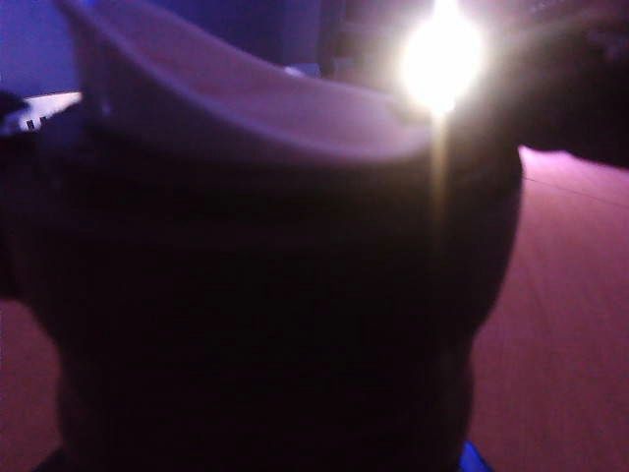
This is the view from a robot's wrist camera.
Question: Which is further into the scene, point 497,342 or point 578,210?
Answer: Point 578,210

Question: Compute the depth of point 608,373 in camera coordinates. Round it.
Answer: Roughly 35 cm

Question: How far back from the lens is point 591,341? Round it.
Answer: Roughly 39 cm

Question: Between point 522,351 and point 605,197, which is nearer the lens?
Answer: Point 522,351

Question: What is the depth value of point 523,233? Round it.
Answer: Roughly 62 cm

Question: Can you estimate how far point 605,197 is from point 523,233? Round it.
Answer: Roughly 33 cm

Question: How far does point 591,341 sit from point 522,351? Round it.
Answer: Roughly 7 cm

